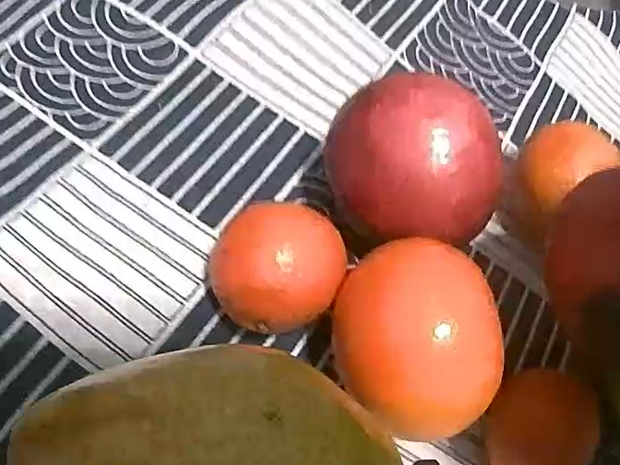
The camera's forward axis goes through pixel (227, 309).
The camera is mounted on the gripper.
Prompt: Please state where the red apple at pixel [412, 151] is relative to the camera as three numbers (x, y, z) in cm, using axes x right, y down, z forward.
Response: [6.2, -5.4, 17.7]

